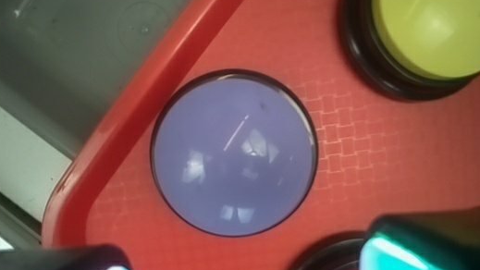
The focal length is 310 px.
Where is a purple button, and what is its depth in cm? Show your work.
Position in the image: (235, 142)
Edge pixels: (234, 71), (234, 236)
Size in pixels = 236 - 71 = 165 px
Real size: about 7.4 cm
Distance from the camera = focal length * real size / size in pixels = 310 * 7.4 / 165 = 13.9 cm
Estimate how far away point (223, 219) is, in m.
0.136
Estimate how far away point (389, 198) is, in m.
0.171
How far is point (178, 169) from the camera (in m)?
0.134
